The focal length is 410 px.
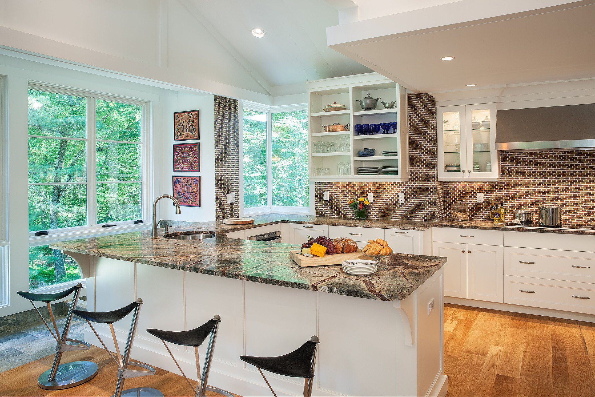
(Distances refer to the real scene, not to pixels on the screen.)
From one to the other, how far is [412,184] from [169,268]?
3.36m

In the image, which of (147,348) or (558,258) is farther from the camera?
(558,258)

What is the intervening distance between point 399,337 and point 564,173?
360 cm

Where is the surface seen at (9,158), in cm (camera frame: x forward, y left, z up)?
(402, 284, 39)

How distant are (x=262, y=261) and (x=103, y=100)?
3485 mm

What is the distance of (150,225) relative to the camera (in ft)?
17.8

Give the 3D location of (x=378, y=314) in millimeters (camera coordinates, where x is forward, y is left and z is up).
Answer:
(2287, -451, -649)

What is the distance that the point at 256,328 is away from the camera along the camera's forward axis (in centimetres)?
267

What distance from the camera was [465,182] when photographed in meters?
5.22

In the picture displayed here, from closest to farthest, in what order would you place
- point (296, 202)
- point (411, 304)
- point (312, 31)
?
point (411, 304) < point (312, 31) < point (296, 202)

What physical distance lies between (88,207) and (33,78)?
150 cm

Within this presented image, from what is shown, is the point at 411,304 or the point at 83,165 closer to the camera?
the point at 411,304

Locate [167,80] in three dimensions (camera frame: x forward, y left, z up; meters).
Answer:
(4.32, 1.38, 1.25)

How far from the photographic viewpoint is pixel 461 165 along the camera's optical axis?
4.89m

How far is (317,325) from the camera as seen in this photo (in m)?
2.46

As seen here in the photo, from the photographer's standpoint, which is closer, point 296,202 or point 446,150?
point 446,150

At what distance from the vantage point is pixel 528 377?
120 inches

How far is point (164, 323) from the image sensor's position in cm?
313

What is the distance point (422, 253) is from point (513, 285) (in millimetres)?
1001

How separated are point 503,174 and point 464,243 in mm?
1069

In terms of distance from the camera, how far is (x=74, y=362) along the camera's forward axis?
330 centimetres

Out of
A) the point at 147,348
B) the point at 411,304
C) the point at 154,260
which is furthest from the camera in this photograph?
the point at 147,348

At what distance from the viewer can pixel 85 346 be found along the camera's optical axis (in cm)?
312
